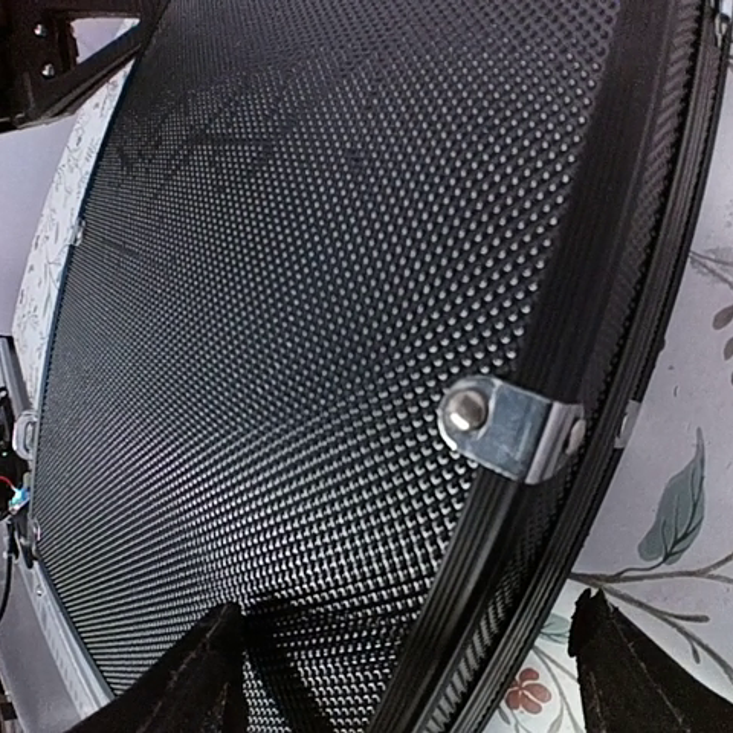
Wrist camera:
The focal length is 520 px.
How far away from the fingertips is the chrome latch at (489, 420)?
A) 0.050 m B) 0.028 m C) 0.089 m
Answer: A)
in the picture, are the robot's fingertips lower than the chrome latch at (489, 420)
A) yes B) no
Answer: A)
